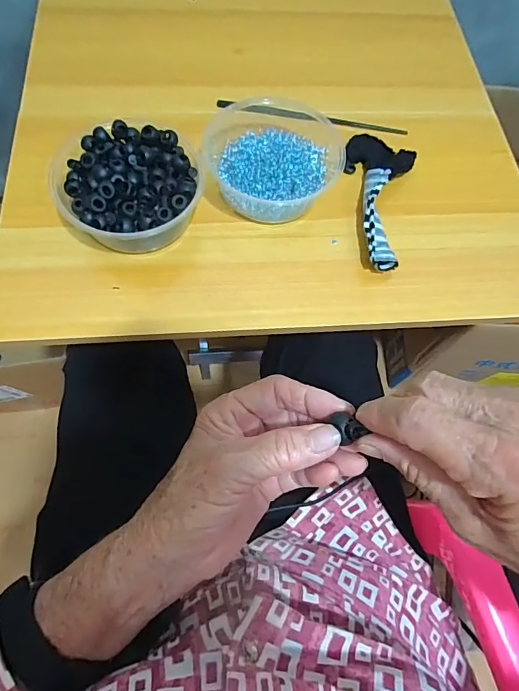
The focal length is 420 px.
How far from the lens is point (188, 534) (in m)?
0.213

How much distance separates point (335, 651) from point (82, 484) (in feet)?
1.106

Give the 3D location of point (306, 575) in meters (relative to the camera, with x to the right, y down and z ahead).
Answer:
(0.036, 0.177, 0.325)

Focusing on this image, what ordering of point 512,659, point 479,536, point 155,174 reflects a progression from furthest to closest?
1. point 155,174
2. point 512,659
3. point 479,536

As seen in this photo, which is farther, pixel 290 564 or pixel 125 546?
pixel 290 564

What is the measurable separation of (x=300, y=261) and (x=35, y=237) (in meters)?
0.279

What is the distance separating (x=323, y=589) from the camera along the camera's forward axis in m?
0.313

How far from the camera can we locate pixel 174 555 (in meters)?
0.217

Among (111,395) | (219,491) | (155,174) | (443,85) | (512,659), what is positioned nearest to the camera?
(219,491)

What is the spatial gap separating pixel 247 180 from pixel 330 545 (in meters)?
0.382

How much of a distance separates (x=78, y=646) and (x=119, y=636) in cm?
2.4

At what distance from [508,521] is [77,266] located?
1.374ft

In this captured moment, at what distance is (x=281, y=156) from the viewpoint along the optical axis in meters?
0.458

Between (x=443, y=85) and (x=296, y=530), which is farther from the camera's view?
(x=443, y=85)

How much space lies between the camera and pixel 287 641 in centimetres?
25.4

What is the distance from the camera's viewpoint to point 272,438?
0.224 meters

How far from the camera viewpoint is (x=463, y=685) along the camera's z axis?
0.334m

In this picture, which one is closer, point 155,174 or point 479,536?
point 479,536

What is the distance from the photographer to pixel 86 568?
0.751 feet

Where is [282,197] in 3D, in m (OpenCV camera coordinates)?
(0.024, -0.157, 0.449)

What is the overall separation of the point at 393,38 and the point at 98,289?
576mm

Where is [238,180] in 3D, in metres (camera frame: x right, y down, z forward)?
(-0.023, -0.179, 0.459)

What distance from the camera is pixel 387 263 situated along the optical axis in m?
0.435
